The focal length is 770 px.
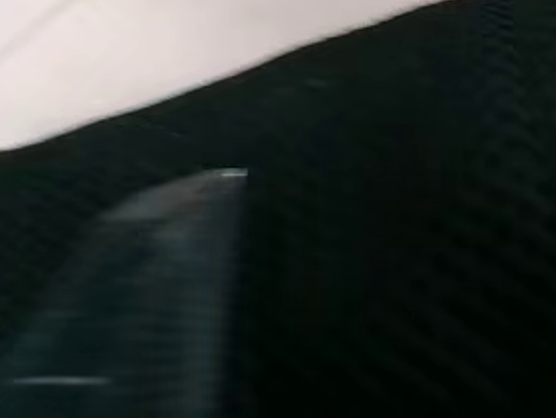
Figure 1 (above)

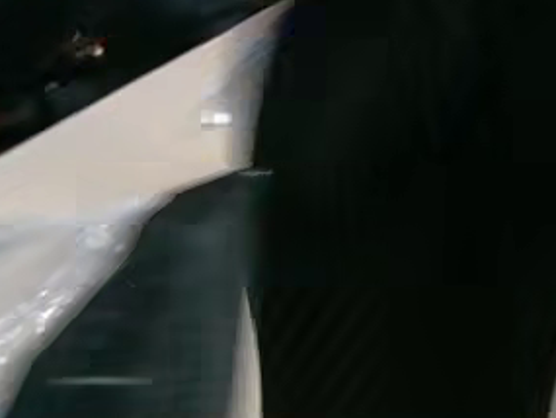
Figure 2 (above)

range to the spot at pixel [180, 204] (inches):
3.8
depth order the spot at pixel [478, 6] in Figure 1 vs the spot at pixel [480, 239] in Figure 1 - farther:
spot at pixel [478, 6] in Figure 1
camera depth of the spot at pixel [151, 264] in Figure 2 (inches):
3.2
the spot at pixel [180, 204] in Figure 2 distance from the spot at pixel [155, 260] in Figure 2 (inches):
0.6
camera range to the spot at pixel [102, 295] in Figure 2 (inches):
3.1
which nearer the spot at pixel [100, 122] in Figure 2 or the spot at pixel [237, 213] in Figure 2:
spot at pixel [237, 213] in Figure 2
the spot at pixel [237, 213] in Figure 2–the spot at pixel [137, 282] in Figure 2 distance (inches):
0.6
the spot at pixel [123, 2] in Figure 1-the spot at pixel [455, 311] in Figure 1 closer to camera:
spot at pixel [455, 311] in Figure 1
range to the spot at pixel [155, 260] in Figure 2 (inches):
3.2
